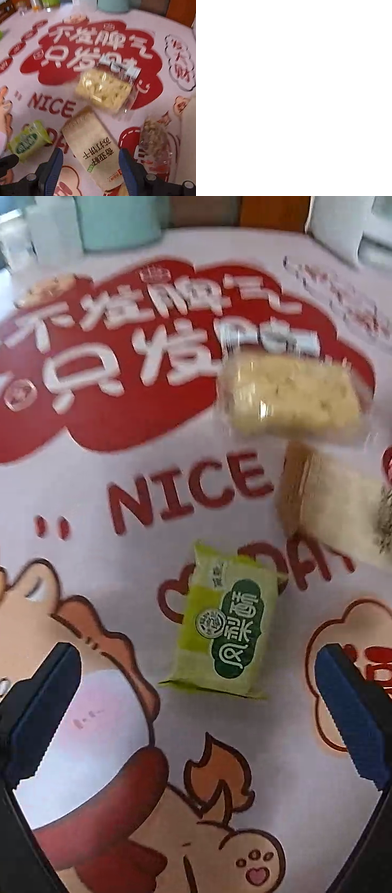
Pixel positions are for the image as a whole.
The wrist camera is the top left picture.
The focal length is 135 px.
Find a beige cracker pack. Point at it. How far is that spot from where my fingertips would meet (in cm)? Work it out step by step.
Where the fingertips would meet: pixel (91, 152), depth ≈ 12.9 cm
Beige cracker pack: pixel (93, 151), depth ≈ 18.1 cm
Forward = object depth - fingertip depth = 18.1 - 12.9 = 5.2 cm
Right of the fingertips ≈ 0.3 cm
Down from the fingertips ≈ 1.3 cm
Total distance = sqrt(forward^2 + right^2 + down^2) = sqrt(5.2^2 + 0.3^2 + 1.3^2) = 5.4 cm
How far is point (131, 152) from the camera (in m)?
0.190
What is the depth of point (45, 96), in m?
0.236
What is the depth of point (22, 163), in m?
0.191
